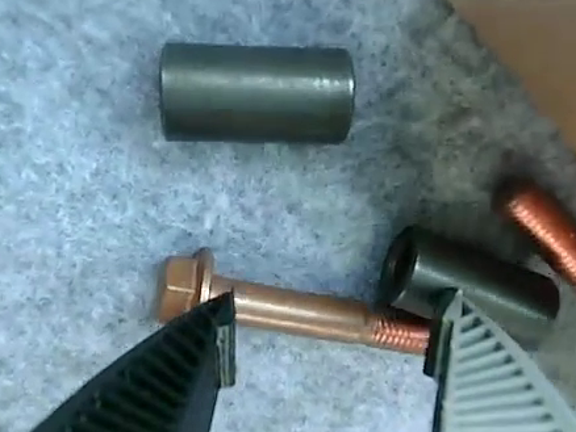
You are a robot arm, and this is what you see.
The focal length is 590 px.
[request] How long is the free sleeve from one end to the other? No need to be exact.
[reply] 0.03 m
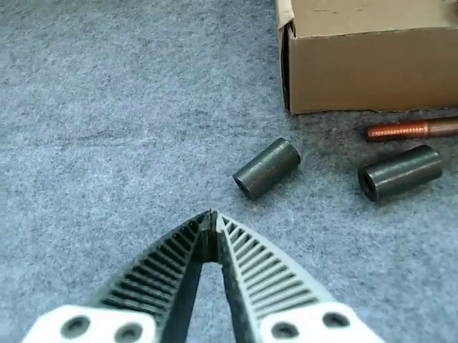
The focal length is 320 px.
[request] How long is the dark sleeve from one end to the other? No need to be exact.
[reply] 0.03 m
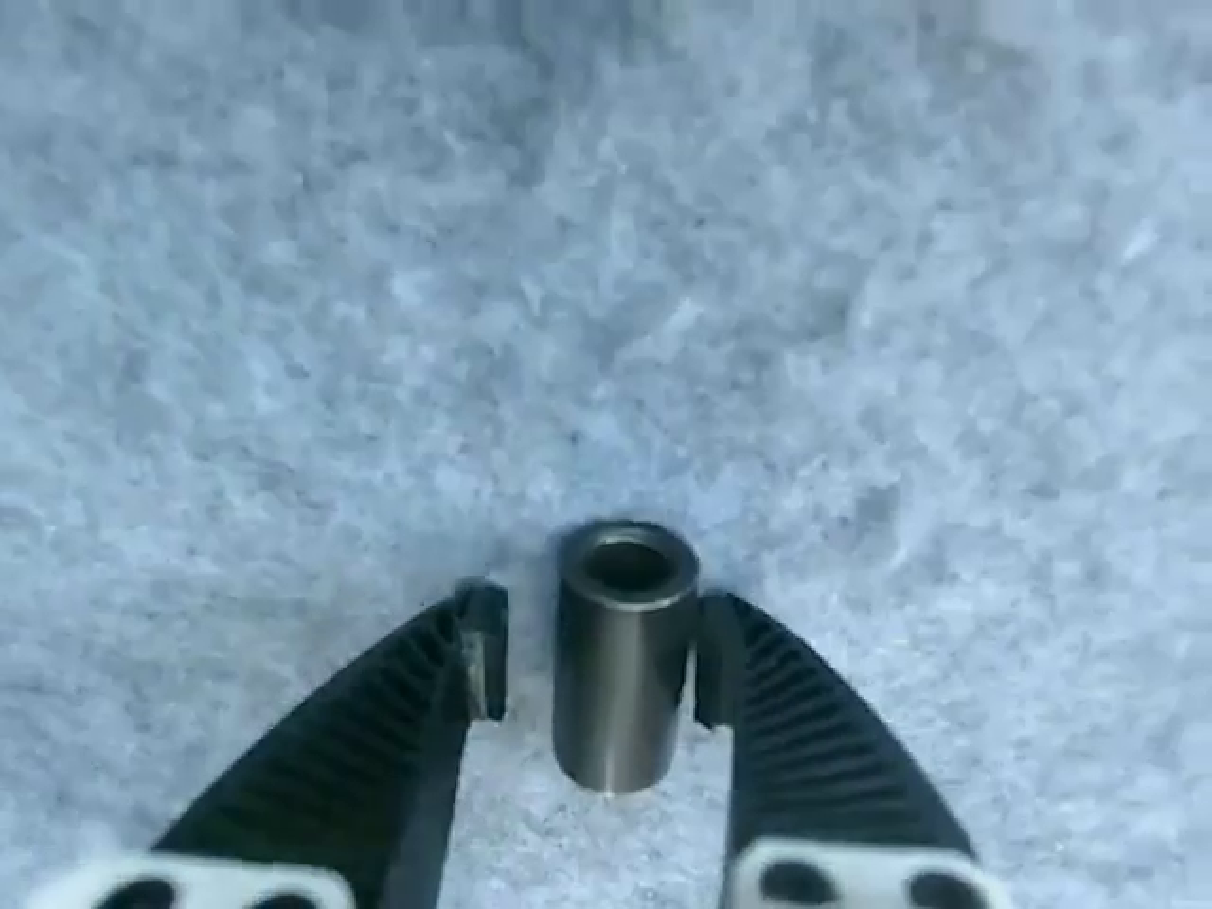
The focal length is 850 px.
[request] How long is the short metal sleeve from one end to the other? No need to be exact.
[reply] 0.04 m
